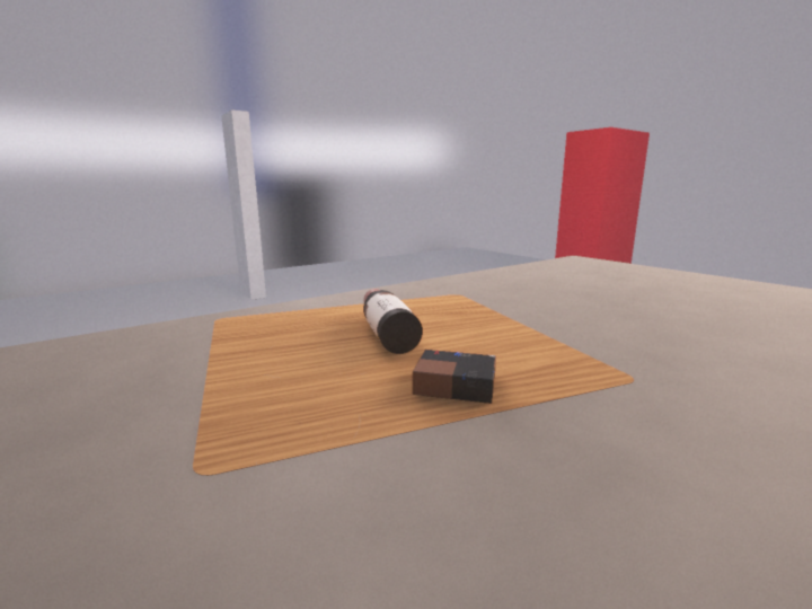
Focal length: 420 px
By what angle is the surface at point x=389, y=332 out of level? About 90 deg.
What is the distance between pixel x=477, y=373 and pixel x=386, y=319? About 4.8in.
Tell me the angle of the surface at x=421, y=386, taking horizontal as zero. About 90 deg.
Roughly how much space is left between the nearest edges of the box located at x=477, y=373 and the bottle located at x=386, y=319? About 1.8in.
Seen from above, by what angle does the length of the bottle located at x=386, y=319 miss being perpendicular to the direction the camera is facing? About 74 deg.
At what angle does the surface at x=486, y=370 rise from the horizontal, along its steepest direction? About 0 deg.
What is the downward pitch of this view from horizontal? About 16 deg.
